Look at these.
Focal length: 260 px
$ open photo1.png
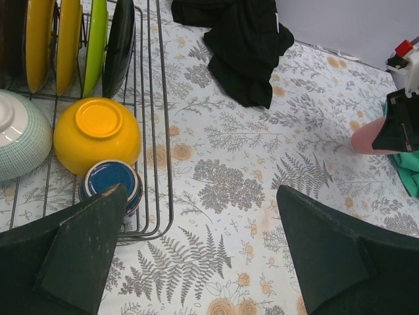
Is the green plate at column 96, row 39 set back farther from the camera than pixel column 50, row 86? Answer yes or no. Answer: no
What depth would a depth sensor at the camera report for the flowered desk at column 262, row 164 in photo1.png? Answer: Depth: 469 millimetres.
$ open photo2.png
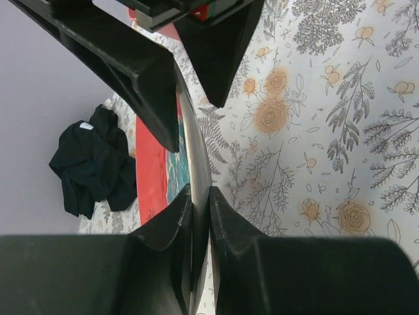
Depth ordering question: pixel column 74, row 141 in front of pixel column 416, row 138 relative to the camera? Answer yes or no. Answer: no
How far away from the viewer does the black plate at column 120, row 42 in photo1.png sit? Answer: About 299 millimetres.
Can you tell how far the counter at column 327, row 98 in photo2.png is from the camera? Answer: The counter at column 327, row 98 in photo2.png sits about 264 millimetres away.
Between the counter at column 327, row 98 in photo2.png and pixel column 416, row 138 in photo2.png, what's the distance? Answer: Roughly 85 millimetres.
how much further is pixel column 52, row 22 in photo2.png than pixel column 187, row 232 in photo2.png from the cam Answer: Pixel column 52, row 22 in photo2.png is farther by 25 millimetres.
